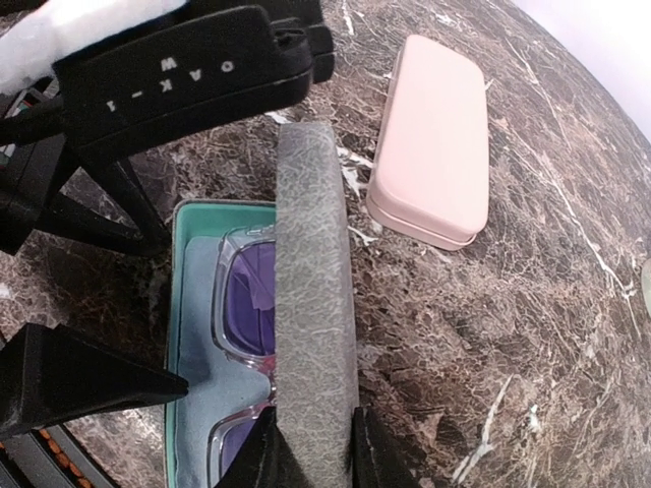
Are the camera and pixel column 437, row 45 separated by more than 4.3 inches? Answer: Yes
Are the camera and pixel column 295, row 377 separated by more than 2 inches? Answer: Yes
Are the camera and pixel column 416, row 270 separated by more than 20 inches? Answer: No
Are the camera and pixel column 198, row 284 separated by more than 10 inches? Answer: No
